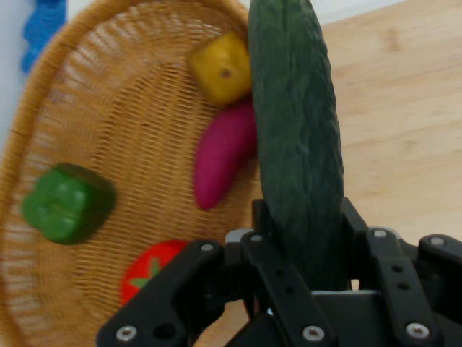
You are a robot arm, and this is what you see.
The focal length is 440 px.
the pepper grip opening = 7.3 cm
the pepper depth estimate = 38.3 cm
farther item, the cucumber vs the basket = The basket
